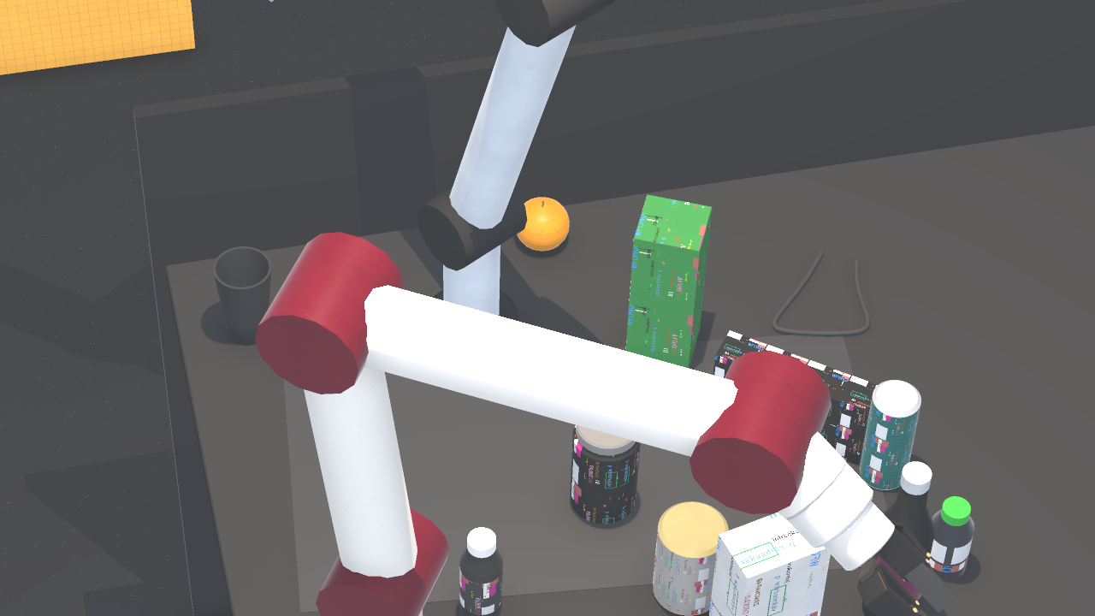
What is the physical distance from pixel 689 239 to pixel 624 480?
0.276m

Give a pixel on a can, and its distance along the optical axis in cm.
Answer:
[687,557], 284.7 cm

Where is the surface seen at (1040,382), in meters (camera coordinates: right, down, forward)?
(0.567, 0.086, 3.160)

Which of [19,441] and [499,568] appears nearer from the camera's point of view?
[499,568]

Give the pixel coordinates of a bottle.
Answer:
(951, 538)

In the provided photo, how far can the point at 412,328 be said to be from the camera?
2433 millimetres

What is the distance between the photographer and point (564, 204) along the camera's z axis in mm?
3481

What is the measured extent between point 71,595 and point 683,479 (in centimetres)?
126.8

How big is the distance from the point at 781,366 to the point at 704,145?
3.426 feet

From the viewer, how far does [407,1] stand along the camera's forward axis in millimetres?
4855

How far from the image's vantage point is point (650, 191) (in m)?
3.500

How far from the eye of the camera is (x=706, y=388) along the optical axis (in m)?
2.434

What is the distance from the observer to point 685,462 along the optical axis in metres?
3.067

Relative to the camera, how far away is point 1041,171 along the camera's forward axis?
3.391 meters

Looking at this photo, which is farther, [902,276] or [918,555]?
[902,276]

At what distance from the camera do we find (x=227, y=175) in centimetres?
330.6

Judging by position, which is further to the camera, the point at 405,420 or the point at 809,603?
the point at 405,420

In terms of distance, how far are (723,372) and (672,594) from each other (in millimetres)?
289

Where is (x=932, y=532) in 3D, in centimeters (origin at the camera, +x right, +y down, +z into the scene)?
(39.7, 23.1, 282.9)
